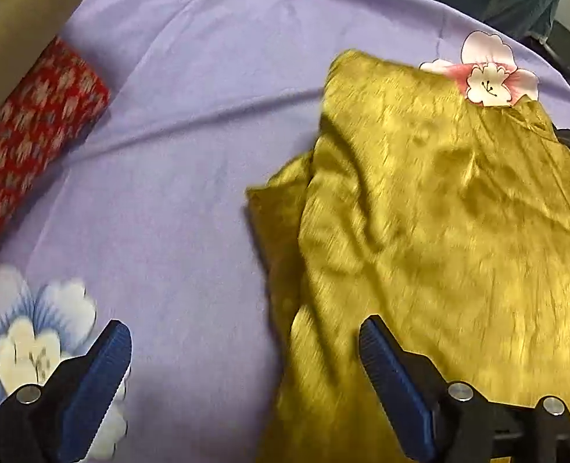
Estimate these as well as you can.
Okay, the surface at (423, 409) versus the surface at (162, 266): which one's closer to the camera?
surface at (423, 409)
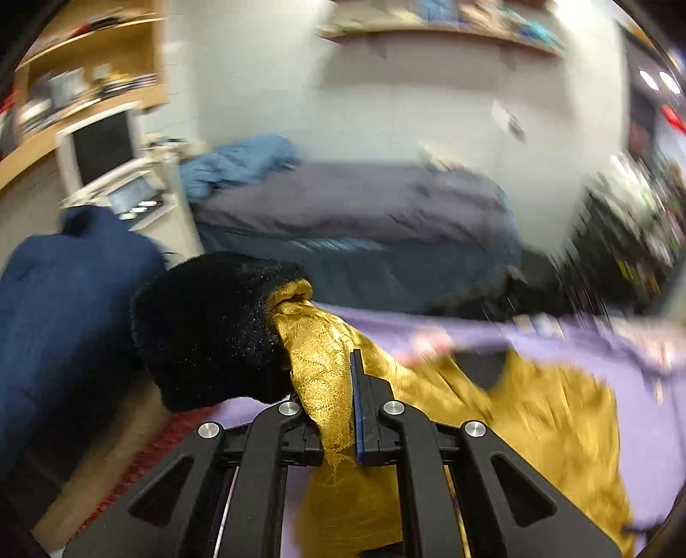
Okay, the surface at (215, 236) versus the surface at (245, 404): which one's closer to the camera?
surface at (245, 404)
